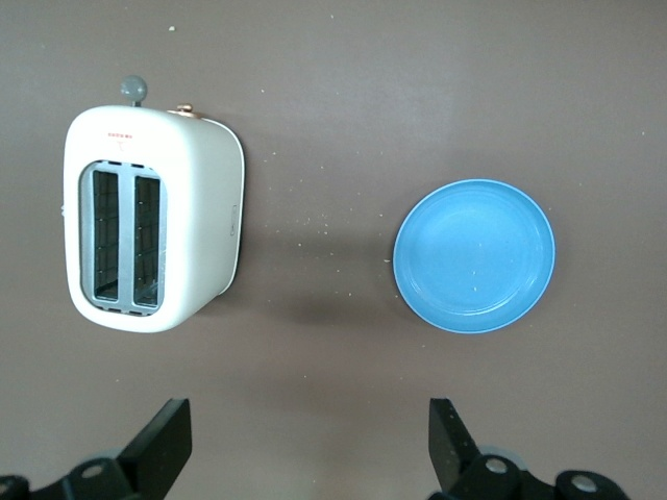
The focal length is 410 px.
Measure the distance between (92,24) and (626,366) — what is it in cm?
82.4

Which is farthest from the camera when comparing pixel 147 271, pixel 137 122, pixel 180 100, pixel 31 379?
pixel 31 379

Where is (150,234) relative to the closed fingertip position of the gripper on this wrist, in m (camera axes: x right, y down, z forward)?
(-0.179, -0.082, 0.245)

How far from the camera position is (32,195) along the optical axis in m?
0.555

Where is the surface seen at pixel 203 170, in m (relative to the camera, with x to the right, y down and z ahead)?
(-0.130, -0.082, 0.393)

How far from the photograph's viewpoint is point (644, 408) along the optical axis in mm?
552

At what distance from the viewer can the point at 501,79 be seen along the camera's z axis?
0.476 m

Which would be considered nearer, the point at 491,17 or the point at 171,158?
the point at 171,158

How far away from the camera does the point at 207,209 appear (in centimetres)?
41.2

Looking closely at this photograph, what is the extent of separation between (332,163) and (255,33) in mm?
180

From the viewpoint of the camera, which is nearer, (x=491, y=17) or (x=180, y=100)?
(x=491, y=17)

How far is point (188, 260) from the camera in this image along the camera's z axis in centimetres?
39.2

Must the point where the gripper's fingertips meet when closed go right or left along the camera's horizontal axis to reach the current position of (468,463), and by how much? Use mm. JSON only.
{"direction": "right", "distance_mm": 47}

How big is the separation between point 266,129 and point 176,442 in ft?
1.427

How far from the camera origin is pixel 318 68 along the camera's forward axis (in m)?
0.489

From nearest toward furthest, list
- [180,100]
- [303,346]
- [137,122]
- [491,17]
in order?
1. [137,122]
2. [491,17]
3. [180,100]
4. [303,346]

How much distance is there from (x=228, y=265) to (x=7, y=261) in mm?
351

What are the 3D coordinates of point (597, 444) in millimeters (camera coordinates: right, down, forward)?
(371, 270, 569)

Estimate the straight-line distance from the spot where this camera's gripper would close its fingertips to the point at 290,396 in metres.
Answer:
0.455

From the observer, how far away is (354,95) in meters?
0.493

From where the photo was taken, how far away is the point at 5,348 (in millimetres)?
613

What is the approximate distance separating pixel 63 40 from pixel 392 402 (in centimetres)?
64.9

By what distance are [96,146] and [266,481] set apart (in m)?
0.536

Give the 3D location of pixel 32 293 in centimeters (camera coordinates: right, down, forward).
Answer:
(-44.8, 5.7, 58.9)

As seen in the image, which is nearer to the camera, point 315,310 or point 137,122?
point 137,122

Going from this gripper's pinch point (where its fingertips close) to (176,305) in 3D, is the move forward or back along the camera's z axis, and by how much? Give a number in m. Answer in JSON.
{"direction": "forward", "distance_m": 0.234}

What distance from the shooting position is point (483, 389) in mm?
564
